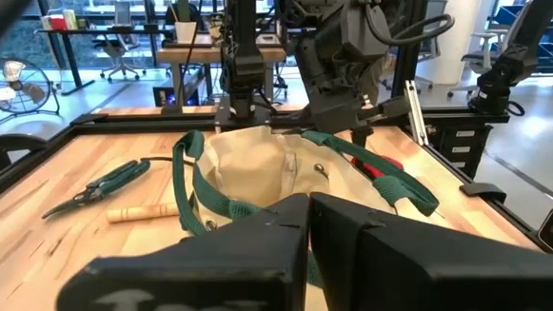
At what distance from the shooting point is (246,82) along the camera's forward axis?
2.181 feet

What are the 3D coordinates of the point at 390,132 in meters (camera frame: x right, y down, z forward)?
(0.255, -0.051, 0.683)

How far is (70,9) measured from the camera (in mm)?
3455

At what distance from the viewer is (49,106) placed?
11.206 feet

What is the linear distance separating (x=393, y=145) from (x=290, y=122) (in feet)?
0.743

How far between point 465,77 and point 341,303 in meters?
4.500

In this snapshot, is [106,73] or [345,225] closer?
[345,225]

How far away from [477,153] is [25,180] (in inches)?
37.22

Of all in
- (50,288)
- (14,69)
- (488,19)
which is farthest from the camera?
(488,19)

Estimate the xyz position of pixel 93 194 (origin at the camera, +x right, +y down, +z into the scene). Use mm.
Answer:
(-264, 56, 447)

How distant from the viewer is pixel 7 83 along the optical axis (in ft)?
10.406

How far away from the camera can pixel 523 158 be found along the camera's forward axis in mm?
2397

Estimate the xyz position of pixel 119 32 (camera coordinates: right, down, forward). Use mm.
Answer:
(-1781, -1393, 3489)

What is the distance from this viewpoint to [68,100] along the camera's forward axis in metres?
3.530

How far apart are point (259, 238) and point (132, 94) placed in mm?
4088

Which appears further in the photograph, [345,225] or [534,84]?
[534,84]

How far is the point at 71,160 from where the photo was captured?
0.568 metres

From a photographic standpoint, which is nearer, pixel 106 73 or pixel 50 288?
pixel 50 288

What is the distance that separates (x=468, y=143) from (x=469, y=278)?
0.838 m

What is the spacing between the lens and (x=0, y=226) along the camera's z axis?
400 mm

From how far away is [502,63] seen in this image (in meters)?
0.688

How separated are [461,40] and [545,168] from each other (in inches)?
76.24

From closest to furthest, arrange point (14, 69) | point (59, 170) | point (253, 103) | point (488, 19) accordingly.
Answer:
point (59, 170), point (253, 103), point (14, 69), point (488, 19)
